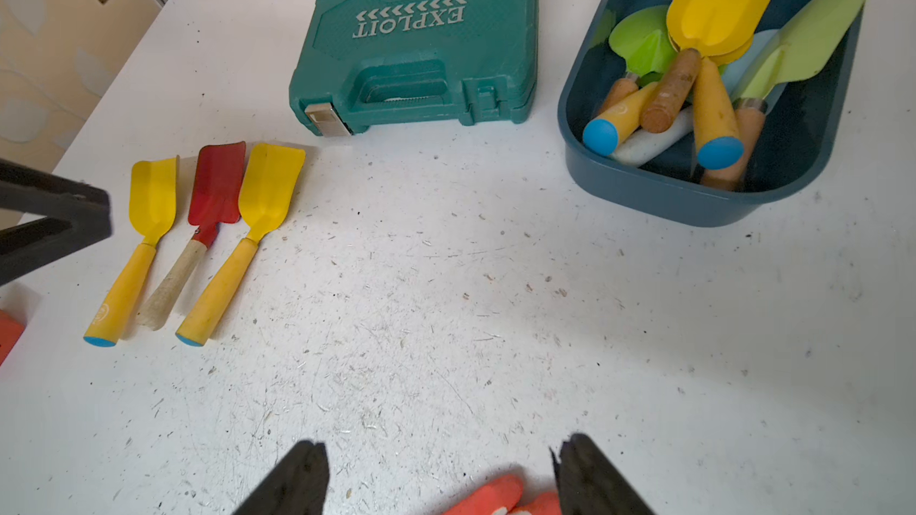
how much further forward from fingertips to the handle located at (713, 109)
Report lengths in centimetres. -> 20.7 centimetres in the pointing direction.
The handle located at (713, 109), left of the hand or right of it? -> Right, no doubt.
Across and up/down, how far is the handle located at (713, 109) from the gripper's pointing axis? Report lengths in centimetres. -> Move the gripper 19.1 centimetres to the right and 5.8 centimetres up.
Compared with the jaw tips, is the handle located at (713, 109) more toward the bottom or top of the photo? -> The handle located at (713, 109) is nearer the top of the photo than the jaw tips.
